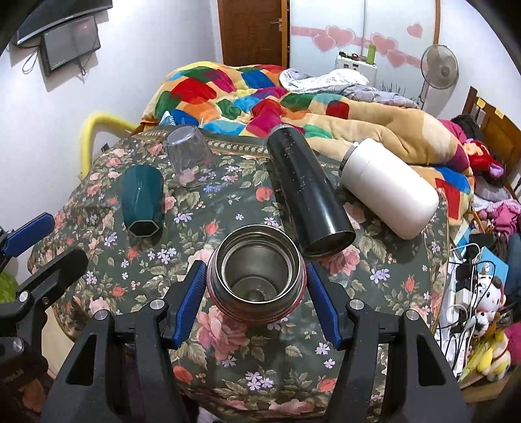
<question>Direction in the image for moving the black flask located at x=309, y=195 to the red steel-lined cup? Answer up or down.</question>
<answer>down</answer>
<question>Is the red steel-lined cup less broad than 3 centimeters? Return a boolean.</question>
<answer>false</answer>
<question>Relative to the black flask located at x=309, y=195, tell me if the white flask located at x=391, y=189 is right or left in the image.</question>
<answer>right</answer>
<question>In terms of distance from the camera, is the black flask located at x=309, y=195 closer or farther than the red steel-lined cup?</question>
<answer>farther</answer>
<question>camera-relative depth of the white flask located at x=391, y=189 versus the red steel-lined cup: farther or closer?</question>
<answer>farther</answer>
